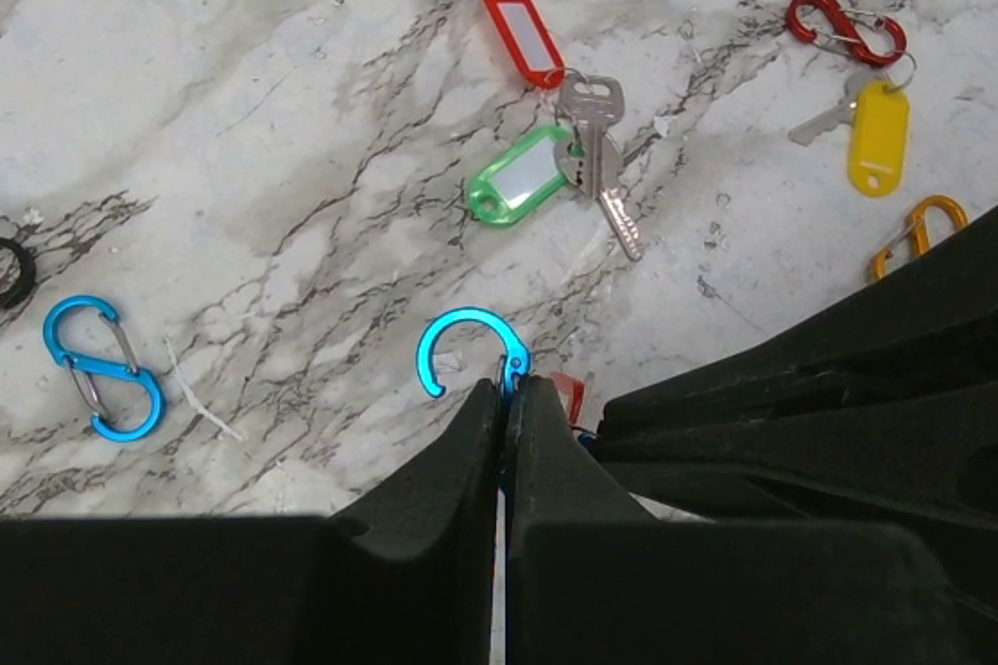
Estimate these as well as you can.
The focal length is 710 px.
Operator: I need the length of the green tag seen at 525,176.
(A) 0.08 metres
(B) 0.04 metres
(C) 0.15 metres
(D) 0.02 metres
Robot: B
